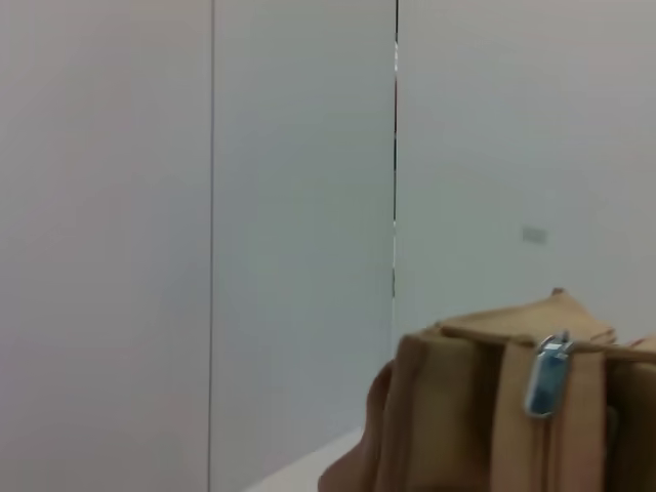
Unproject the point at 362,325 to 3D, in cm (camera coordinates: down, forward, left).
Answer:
(10.5, 85.1, -5.6)

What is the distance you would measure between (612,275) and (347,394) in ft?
1.20

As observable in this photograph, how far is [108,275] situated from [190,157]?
5.52 inches

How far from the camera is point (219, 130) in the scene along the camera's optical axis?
2.005 ft

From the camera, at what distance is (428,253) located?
0.91 meters

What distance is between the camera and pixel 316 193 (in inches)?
29.81

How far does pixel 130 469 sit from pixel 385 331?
470 millimetres

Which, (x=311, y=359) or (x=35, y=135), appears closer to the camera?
(x=35, y=135)

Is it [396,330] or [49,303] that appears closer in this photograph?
[49,303]

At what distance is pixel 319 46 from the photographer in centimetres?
76.8

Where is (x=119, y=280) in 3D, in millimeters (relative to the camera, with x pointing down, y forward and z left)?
(26, 506, 163)

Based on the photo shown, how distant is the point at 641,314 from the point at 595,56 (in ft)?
1.08

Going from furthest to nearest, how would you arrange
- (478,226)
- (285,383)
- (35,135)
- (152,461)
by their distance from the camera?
(478,226) > (285,383) > (152,461) > (35,135)

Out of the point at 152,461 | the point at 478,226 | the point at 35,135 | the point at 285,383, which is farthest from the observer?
the point at 478,226

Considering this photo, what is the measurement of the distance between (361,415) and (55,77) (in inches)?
22.86

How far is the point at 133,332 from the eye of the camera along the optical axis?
51.9 centimetres

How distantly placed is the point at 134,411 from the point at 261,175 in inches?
10.80

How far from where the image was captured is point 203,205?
1.936 ft

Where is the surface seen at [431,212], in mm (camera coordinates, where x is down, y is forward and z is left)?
(-52, 907, -160)

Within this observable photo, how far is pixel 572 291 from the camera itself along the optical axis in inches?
31.81

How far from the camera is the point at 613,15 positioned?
0.79 m

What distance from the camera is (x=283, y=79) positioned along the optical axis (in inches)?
27.71

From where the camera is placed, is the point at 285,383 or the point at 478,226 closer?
the point at 285,383
